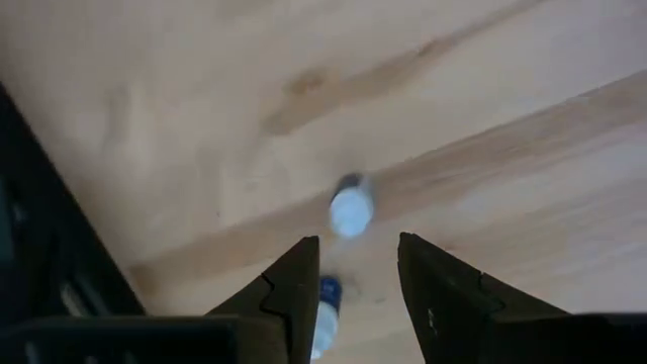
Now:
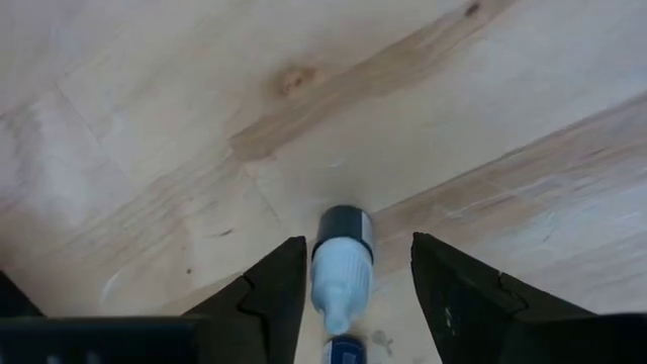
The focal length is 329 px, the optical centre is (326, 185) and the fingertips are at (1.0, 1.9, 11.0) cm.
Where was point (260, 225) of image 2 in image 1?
[278, 182]
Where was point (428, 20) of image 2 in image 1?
[402, 51]
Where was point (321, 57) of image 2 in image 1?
[329, 70]
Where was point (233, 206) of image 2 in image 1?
[259, 167]
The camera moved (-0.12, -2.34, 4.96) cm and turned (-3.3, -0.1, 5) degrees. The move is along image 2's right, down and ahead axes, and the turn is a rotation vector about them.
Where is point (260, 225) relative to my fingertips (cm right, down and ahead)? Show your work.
In image 1: (278, 182)
Lens distortion: small
Corrected for the turn = (278, 182) rotated by (3.3, 0.1, -5) degrees = (278, 167)
Shift in y = 167 - 225 = -58 px
Pixels from centre = 167 - 185 = -18 px
Depth = (focal length * move down - pixels from centre * move ahead) / shift = (329 * (-2.34) - (-18) * 4.96) / (-58) = (-769.86 - (-89.28)) / (-58) = -680.58 / (-58) = 11.7 cm
Right of the camera = (x - centre x) * depth / focal length = (260 - 326) * 11.7 / 329 = -2.3 cm
Down from the camera = (y - centre y) * depth / focal length = (225 - 185) * 11.7 / 329 = 1.4 cm
Offset = (right, down, depth) - fingertips = (-2.3, 1.4, 11.7) - (1.0, 1.9, 11.0) = (-3.3, -0.5, 0.7) cm
Would the fingertips close on that exact spot? maybe
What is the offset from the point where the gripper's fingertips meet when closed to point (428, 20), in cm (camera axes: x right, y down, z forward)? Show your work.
In image 1: (402, 51)
Lens distortion: small
Corrected for the turn = (402, 51) rotated by (3.3, 0.1, -5) degrees = (391, 22)
Shift in x = 391 - 428 = -37 px
Pixels from centre = 391 - 326 = 65 px
Depth = (focal length * move right - pixels from centre * move ahead) / shift = (329 * (-0.12) - 65 * 4.96) / (-37) = (-39.48 - 322.4) / (-37) = -361.88 / (-37) = 9.8 cm
Right of the camera = (x - centre x) * depth / focal length = (428 - 326) * 9.8 / 329 = 3.0 cm
Down from the camera = (y - centre y) * depth / focal length = (20 - 185) * 9.8 / 329 = -4.9 cm
Offset = (right, down, depth) - fingertips = (3.0, -4.9, 9.8) - (1.0, 1.9, 11.0) = (2.0, -6.8, -1.2) cm
Would the fingertips close on that exact spot? no
